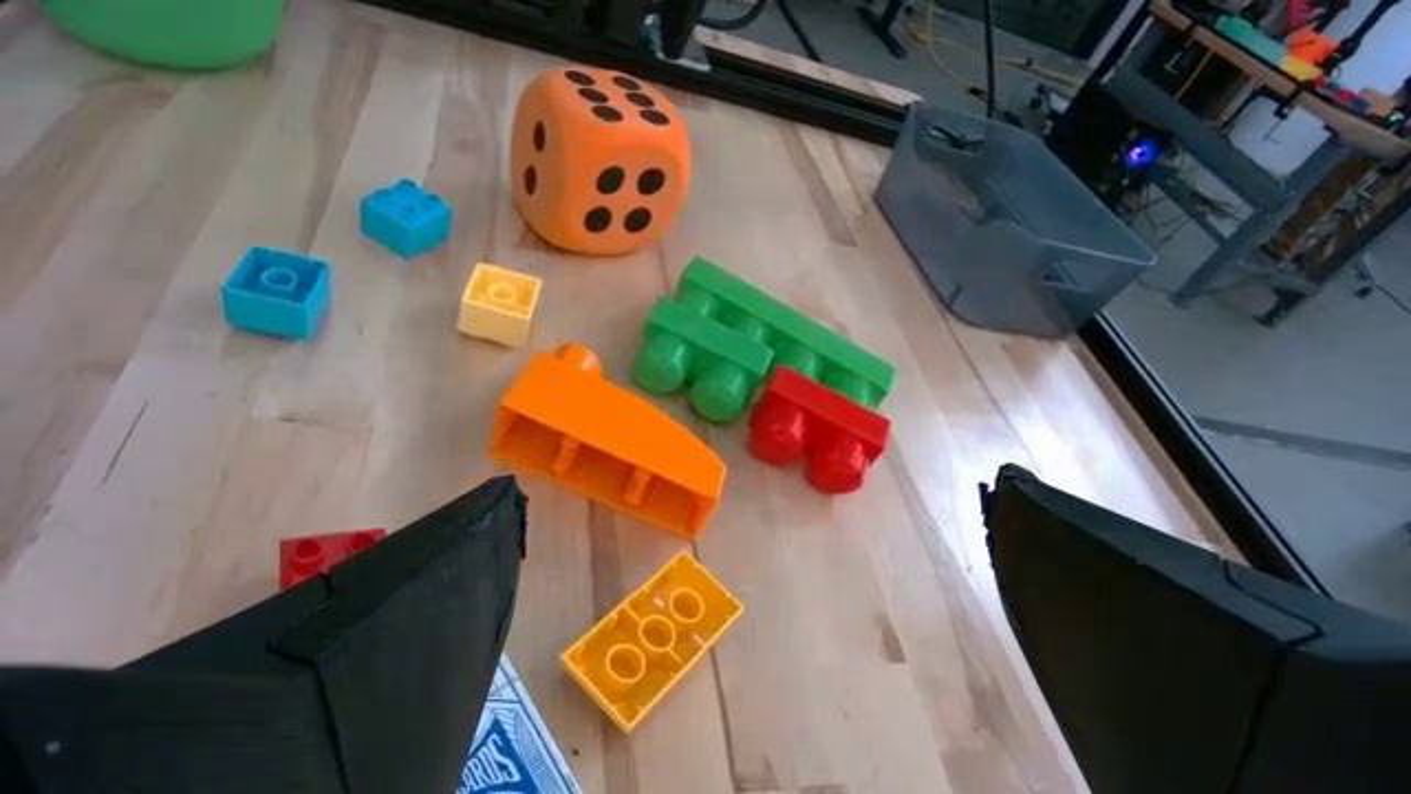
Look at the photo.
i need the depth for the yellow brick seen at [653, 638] 24.8 centimetres.
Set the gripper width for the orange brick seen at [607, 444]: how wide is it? 4.7 centimetres.
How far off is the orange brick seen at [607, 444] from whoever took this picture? 28.4 centimetres.
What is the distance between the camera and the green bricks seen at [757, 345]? 35.9 centimetres.
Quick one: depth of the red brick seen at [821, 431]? 34.4 centimetres.
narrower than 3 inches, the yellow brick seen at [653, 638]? Yes.
